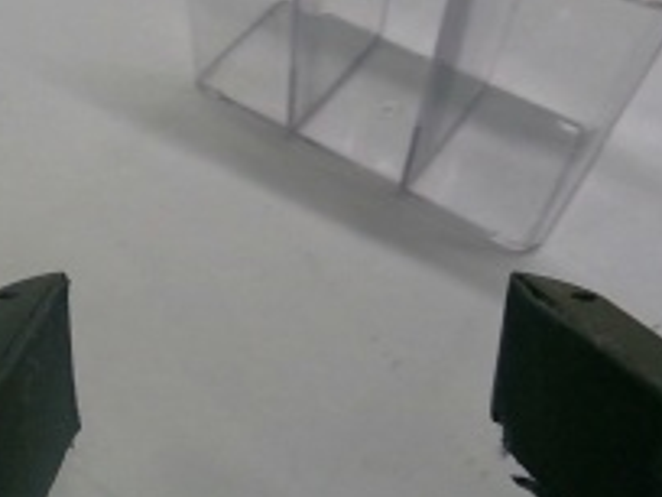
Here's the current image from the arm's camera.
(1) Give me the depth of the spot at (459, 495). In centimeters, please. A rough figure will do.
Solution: 18 centimeters
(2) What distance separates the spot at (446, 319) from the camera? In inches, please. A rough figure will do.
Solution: 8 inches
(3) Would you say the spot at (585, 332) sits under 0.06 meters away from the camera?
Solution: no
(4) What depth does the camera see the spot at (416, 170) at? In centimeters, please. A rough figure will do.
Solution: 22 centimeters
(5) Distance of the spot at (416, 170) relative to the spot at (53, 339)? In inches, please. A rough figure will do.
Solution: 6 inches
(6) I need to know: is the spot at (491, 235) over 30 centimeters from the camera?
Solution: no
